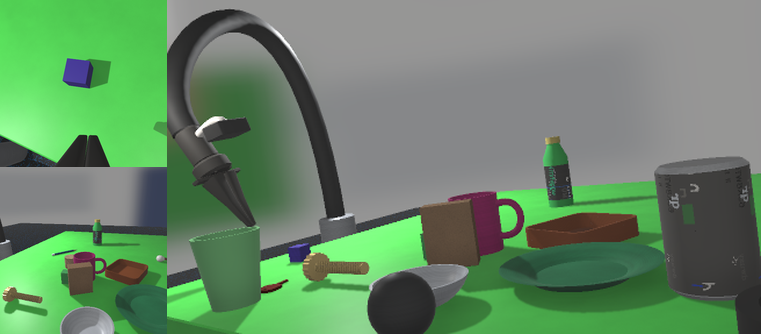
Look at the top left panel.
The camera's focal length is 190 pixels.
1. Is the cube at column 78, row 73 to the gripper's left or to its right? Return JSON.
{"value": "left"}
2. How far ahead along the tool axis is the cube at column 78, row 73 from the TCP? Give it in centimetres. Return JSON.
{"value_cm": 7.0}
